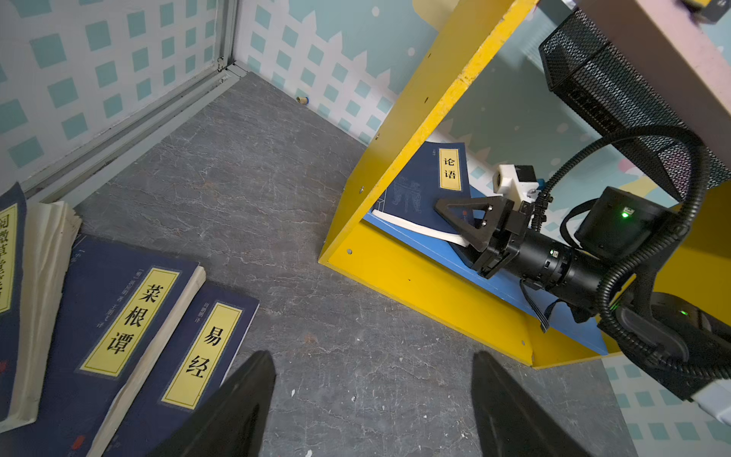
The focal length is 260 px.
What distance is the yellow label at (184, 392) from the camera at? 246 mm.
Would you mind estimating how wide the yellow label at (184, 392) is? 31 mm.
